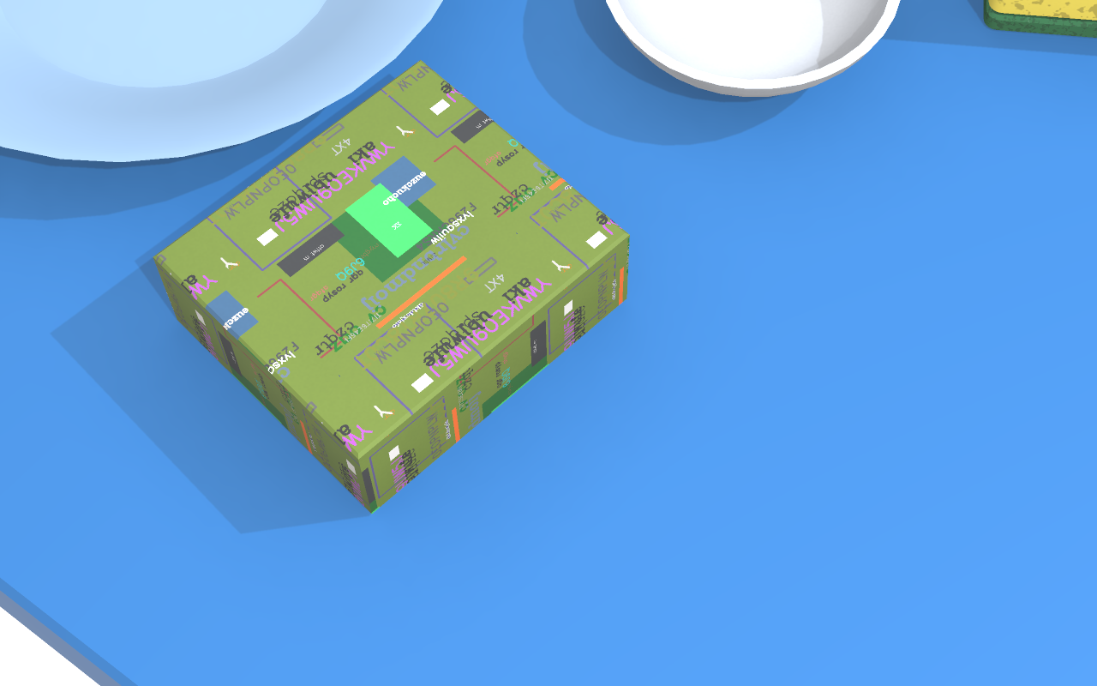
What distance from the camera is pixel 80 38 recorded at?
478 mm

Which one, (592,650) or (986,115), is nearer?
(592,650)

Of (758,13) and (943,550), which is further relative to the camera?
(758,13)

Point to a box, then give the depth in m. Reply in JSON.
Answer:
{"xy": [396, 280], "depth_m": 0.405}

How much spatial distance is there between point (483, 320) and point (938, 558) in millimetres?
118

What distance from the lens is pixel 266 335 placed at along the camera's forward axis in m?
0.398

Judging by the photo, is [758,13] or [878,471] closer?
[878,471]

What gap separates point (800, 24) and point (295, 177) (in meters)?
0.149

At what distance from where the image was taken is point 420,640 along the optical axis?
15.47 inches

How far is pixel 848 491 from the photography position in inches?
16.13

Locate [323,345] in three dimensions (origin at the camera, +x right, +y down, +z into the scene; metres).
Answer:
(-0.051, 0.000, 0.397)

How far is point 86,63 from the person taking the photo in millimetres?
473

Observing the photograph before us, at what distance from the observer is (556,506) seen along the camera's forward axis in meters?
0.409

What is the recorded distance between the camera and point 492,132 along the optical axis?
16.79 inches

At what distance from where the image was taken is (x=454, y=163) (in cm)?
42.2

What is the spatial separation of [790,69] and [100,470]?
208 mm

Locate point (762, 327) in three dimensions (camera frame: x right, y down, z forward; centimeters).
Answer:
(5.3, -0.4, 43.3)

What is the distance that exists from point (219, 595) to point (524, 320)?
94mm
